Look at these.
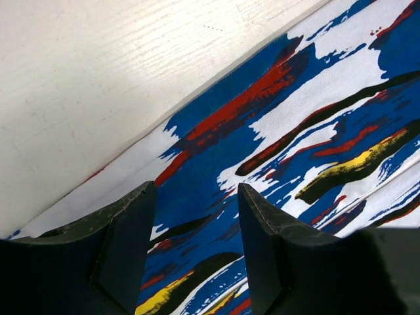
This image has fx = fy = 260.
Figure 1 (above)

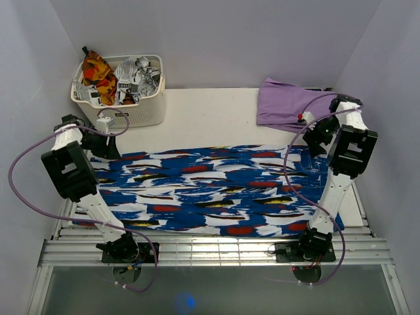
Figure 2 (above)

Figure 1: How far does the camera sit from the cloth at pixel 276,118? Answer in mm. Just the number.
197

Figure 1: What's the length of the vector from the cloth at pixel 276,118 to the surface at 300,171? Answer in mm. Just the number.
53

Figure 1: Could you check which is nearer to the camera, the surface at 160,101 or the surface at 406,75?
surface at 160,101

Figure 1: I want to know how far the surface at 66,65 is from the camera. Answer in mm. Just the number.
149

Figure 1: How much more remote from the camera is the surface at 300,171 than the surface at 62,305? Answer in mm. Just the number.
156

